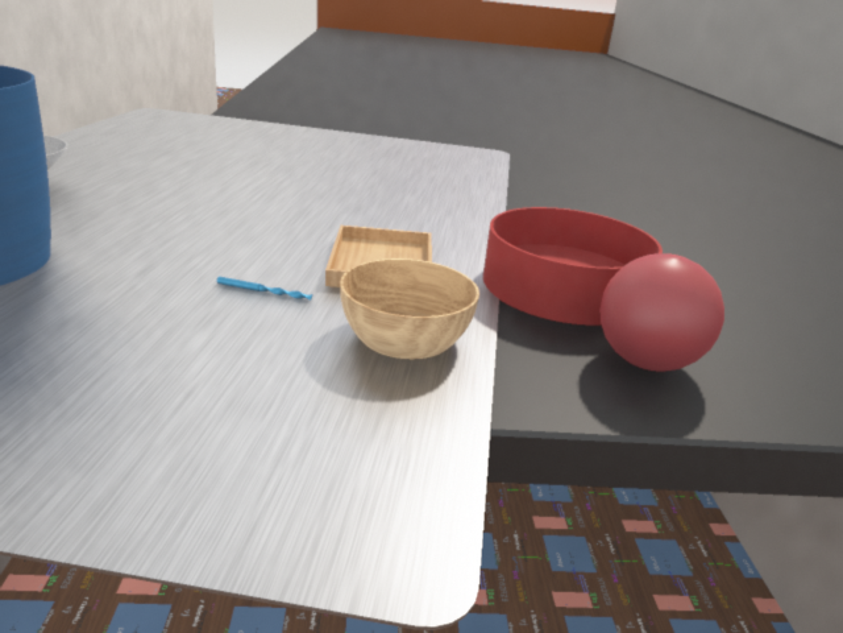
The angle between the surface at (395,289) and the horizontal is 67 degrees.
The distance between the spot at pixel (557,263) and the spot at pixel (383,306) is 9.5cm.
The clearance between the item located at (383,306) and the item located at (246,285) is 3.0cm.
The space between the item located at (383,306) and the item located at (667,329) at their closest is 6.1cm.
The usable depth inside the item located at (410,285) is 2.6cm.
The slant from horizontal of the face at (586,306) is 90 degrees.
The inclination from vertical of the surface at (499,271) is 0 degrees.
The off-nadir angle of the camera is 63 degrees.
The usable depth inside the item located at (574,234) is 2.5cm.
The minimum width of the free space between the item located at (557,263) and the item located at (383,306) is 4.0cm.
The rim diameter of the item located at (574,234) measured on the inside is 9.7cm.
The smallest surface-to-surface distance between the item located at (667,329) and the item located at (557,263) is 0.9cm.
